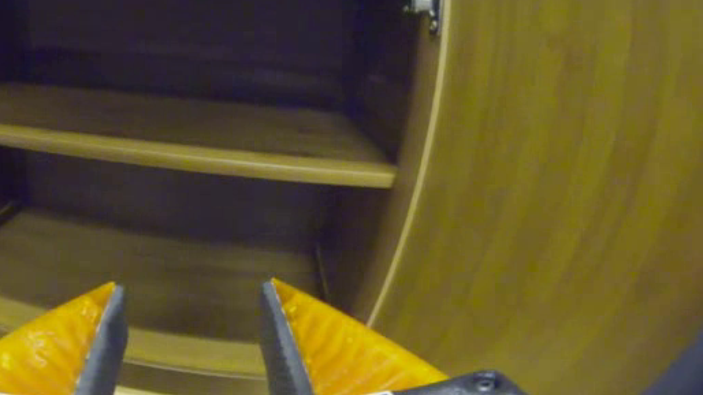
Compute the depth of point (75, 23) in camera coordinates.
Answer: 19.0 inches.
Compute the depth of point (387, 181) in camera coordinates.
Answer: 14.5 inches.
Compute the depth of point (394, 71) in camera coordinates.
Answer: 15.8 inches.
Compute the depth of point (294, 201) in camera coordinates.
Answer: 28.2 inches.
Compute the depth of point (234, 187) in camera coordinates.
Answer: 27.0 inches.
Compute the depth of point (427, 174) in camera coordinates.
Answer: 13.6 inches.
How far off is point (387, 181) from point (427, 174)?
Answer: 1.5 inches.
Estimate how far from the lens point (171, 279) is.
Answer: 23.5 inches.
